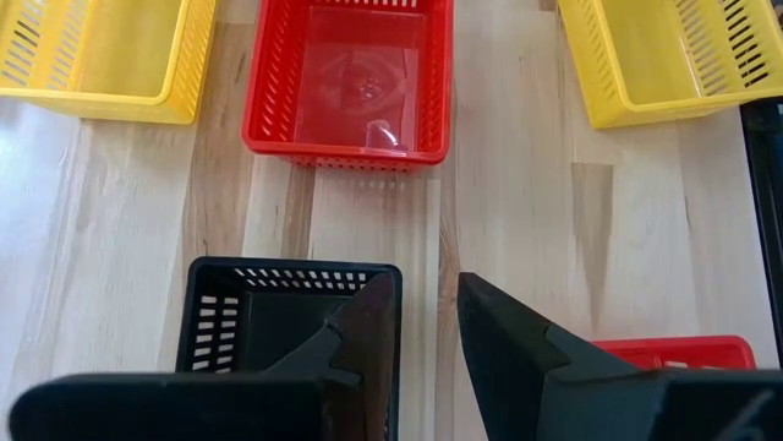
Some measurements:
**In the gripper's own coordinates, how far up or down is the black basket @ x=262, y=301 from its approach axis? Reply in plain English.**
In the end effector frame, the vertical misalignment between the approach axis and the black basket @ x=262, y=301 is 8.2 centimeters down.

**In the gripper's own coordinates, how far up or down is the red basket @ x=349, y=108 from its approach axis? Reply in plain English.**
In the end effector frame, the vertical misalignment between the approach axis and the red basket @ x=349, y=108 is 3.6 centimeters up.

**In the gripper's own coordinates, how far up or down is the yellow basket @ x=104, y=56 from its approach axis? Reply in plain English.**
In the end effector frame, the vertical misalignment between the approach axis and the yellow basket @ x=104, y=56 is 7.3 centimeters up.

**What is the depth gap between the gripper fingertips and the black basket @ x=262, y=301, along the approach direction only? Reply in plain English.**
The approach-axis offset between the TCP and the black basket @ x=262, y=301 is 13.0 centimeters.

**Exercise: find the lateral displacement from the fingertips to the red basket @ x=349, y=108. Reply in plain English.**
The lateral shift required before the jaws line up with the red basket @ x=349, y=108 is 4.4 centimeters to the left.

